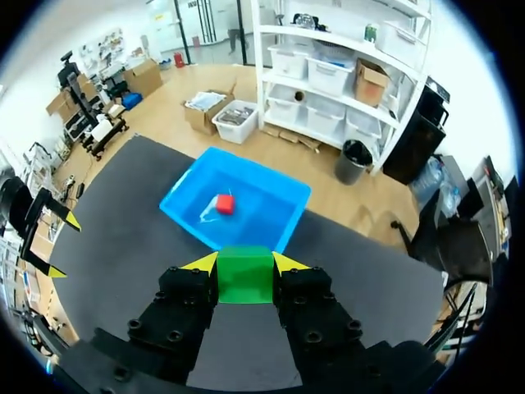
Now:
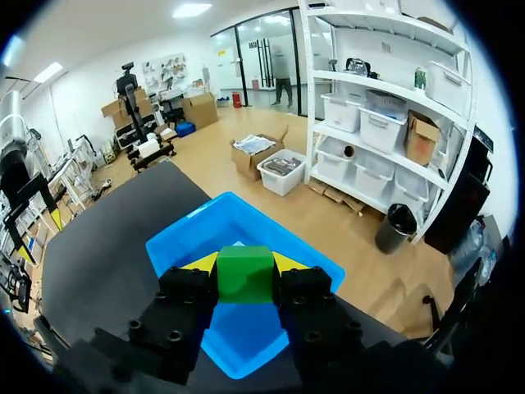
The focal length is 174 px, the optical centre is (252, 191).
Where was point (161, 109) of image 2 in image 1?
[104, 88]
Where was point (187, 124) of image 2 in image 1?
[133, 95]
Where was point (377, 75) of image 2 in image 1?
[325, 27]
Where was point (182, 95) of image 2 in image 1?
[124, 68]
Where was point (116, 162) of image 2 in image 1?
[73, 156]
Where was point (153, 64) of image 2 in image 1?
[90, 45]
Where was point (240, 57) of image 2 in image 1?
[179, 17]
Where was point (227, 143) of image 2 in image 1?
[178, 104]
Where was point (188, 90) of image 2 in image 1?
[129, 62]
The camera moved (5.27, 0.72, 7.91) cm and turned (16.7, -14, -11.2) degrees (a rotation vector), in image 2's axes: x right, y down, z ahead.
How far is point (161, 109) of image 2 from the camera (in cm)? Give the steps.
In image 1: (104, 88)
Lens distortion: too large to triangulate
Estimated depth ≈ 276.2 cm
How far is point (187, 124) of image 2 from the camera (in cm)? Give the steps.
In image 1: (133, 95)
Lens distortion: too large to triangulate
Estimated depth ≈ 276.1 cm
